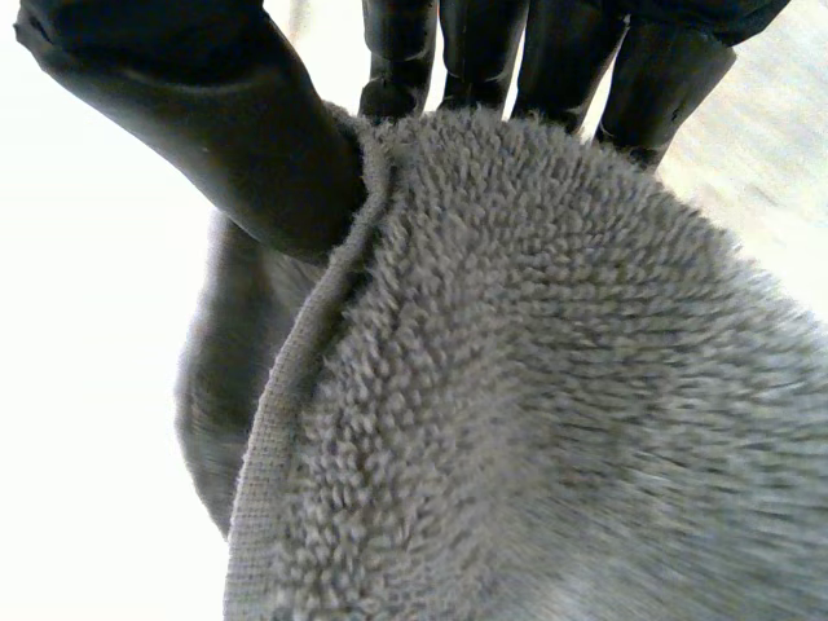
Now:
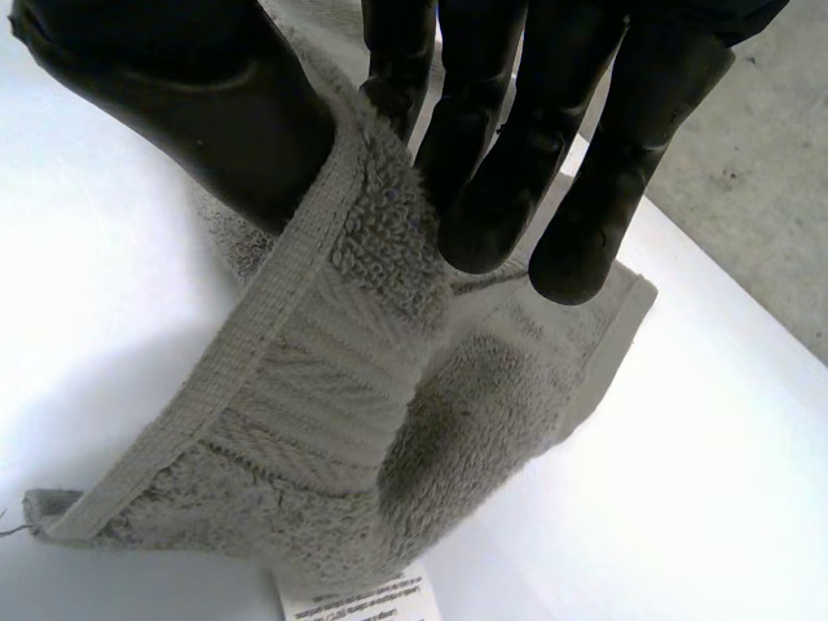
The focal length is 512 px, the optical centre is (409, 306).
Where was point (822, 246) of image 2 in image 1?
out of view
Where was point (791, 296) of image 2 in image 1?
out of view
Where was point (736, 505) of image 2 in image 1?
out of view
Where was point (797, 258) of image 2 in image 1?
out of view
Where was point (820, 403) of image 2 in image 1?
out of view
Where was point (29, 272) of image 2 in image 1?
out of view
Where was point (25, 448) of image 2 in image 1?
out of view
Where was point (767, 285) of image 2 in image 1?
out of view
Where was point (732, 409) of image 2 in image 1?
out of view
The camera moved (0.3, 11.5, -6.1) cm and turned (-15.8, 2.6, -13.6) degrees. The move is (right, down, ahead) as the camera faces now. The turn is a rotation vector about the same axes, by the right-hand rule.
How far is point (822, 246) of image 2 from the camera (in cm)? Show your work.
In image 1: out of view, so can't triangulate
Depth ≈ 52.8 cm
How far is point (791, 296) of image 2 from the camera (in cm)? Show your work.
In image 1: out of view, so can't triangulate
Depth ≈ 55.6 cm
